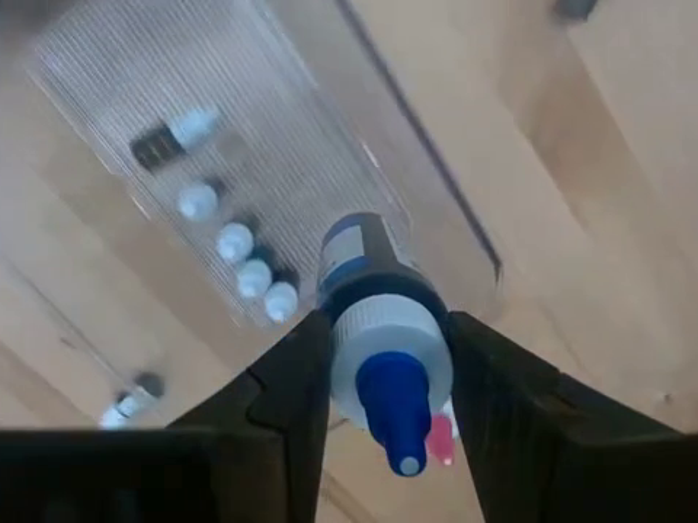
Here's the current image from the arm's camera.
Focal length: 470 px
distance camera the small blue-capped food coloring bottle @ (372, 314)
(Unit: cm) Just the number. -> 9.3
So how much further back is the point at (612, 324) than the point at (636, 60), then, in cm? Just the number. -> 3.9
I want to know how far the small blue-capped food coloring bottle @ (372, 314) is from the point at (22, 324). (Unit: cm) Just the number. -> 28.4
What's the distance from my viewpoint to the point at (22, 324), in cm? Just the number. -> 28.7
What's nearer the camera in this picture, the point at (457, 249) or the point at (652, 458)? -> point at (652, 458)
